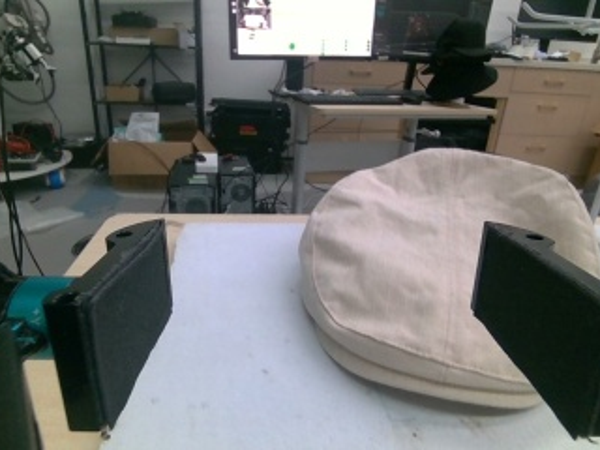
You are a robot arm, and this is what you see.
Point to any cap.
(437, 272)
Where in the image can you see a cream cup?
Can't see any cream cup
